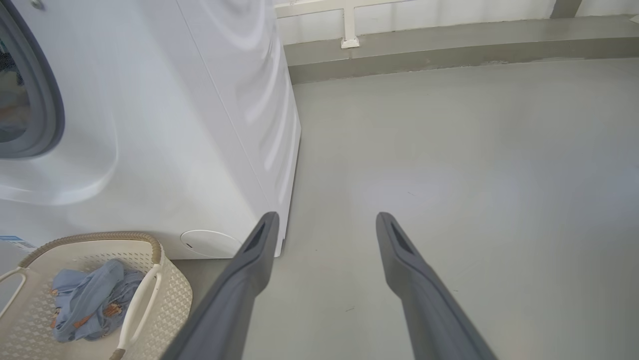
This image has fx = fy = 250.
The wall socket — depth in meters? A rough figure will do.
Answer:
not in frame
Looking at this photo, what's the depth of the point at (x=487, y=15) in meters? A rough figure will do.
Answer:
about 0.93 m
Point to the basket.
Answer:
(x=169, y=300)
